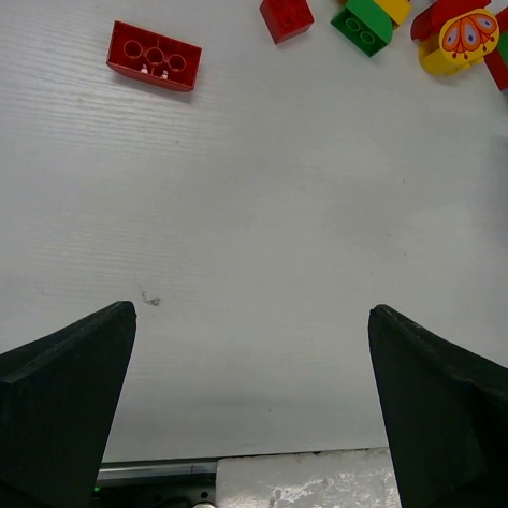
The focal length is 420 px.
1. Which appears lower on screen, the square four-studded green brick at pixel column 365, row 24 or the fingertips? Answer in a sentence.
In the photo, the fingertips appear lower than the square four-studded green brick at pixel column 365, row 24.
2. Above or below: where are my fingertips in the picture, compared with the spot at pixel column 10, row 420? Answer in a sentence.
The fingertips appear above the spot at pixel column 10, row 420 in the picture.
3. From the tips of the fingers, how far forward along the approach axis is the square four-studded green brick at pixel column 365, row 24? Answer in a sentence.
In the pointing direction, the distance still to close between the jaws and the square four-studded green brick at pixel column 365, row 24 is 10.9 inches.
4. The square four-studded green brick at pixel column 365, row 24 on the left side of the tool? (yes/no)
No
